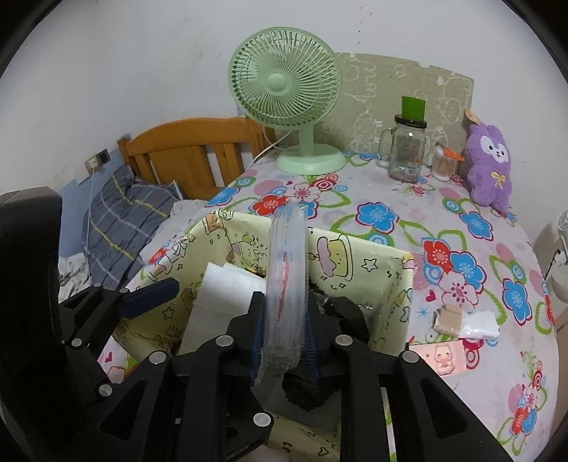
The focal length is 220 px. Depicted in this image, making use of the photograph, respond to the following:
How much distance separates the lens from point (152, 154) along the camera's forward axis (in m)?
0.859

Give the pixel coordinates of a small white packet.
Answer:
[468,323]

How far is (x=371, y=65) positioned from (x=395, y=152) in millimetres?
248

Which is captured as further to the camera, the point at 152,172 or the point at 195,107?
the point at 152,172

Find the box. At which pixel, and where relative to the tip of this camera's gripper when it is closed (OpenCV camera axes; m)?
(383,280), offset (0.085, -0.005, 0.042)

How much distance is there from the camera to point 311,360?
3.03 inches

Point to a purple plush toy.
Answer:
[489, 164]

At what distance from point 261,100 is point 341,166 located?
0.787 feet

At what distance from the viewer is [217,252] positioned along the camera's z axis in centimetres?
22.9

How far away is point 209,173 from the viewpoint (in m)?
0.820

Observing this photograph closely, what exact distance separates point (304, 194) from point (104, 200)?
1.013m

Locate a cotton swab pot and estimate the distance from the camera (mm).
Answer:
(443, 165), 391 mm

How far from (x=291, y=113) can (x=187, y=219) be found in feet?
1.205

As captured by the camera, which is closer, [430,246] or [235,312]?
[235,312]

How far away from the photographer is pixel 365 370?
0.061 meters

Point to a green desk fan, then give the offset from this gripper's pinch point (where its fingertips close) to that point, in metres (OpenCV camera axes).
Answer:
(287, 92), offset (0.008, -0.298, 0.186)

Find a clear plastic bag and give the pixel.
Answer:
[285,269]

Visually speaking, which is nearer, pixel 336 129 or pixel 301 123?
pixel 301 123

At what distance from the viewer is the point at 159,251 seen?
0.336m

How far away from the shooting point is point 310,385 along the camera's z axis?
0.126m

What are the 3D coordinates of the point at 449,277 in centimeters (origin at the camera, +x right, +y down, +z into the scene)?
(22.6, 4.6, 23.0)

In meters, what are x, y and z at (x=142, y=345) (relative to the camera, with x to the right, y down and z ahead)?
(-0.102, 0.074, 0.123)

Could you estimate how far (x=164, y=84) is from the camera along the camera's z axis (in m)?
0.599
